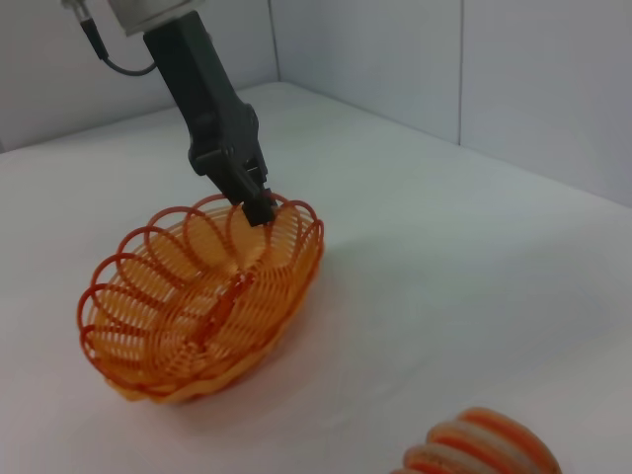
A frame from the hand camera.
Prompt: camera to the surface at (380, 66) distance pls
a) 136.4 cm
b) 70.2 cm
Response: b

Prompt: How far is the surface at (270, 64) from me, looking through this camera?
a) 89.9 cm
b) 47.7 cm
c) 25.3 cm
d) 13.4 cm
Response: a

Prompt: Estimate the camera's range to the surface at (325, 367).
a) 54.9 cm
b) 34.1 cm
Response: b

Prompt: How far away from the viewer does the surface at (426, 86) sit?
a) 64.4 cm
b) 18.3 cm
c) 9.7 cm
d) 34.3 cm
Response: a

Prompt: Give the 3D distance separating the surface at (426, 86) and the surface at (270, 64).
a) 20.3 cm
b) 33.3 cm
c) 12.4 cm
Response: b

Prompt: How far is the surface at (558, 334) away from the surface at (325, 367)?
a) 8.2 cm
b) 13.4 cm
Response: b

